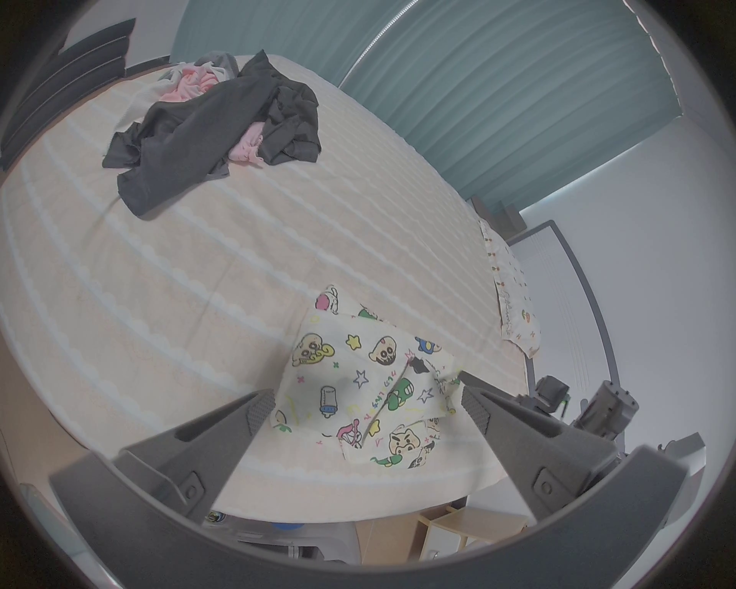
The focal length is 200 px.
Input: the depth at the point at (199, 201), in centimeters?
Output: Its depth is about 22.4cm.
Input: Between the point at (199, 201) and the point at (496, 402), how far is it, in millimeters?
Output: Just about 387mm.
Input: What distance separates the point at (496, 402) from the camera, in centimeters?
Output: About 6.7cm from the camera.
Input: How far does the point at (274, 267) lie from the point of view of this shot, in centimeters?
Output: Roughly 26.8cm from the viewpoint.
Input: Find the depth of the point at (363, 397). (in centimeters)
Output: Approximately 24.5cm.
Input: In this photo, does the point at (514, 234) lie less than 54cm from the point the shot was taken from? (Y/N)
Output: N
